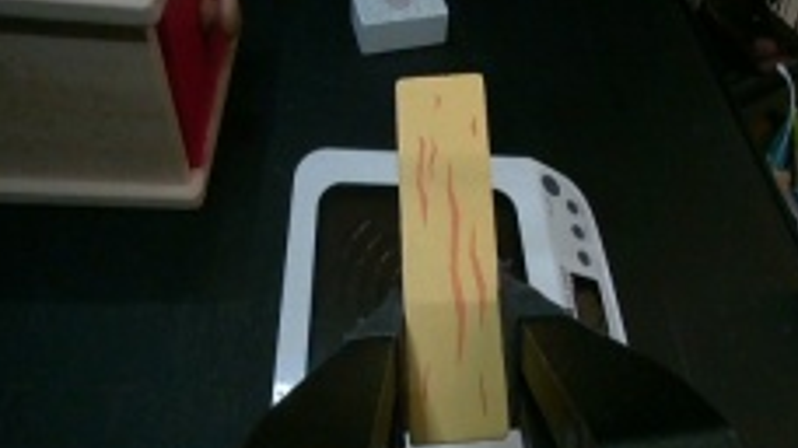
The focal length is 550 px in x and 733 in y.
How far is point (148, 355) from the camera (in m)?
0.279
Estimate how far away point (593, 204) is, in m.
0.364
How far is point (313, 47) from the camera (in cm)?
41.2
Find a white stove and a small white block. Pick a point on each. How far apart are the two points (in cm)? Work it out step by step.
White stove: pixel (547, 257), depth ≈ 29.5 cm
Small white block: pixel (400, 12), depth ≈ 41.3 cm
Difference across the image ≈ 16.0 cm
Depth difference = 41.3 − 29.5 = 11.8 cm
Distance = √(difference across the image² + depth difference²) = √(16.0² + 11.8²) = 19.9 cm
